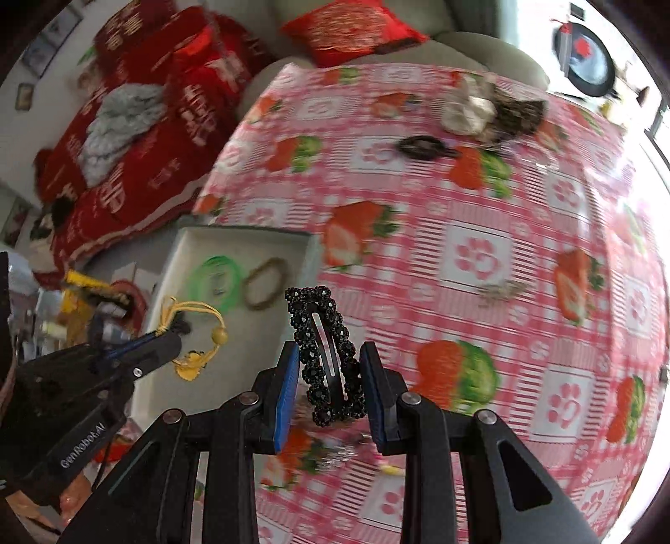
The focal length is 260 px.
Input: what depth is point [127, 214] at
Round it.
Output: 105 cm
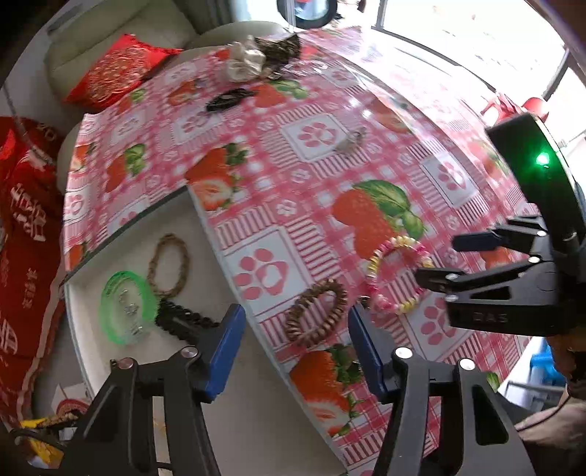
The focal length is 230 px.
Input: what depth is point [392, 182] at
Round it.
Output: 22 cm
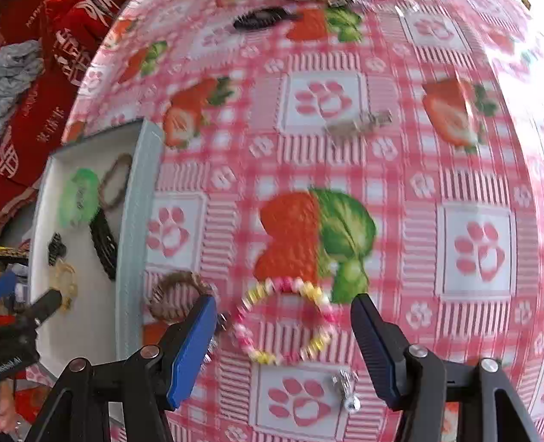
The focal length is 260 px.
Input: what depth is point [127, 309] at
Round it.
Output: 19 cm
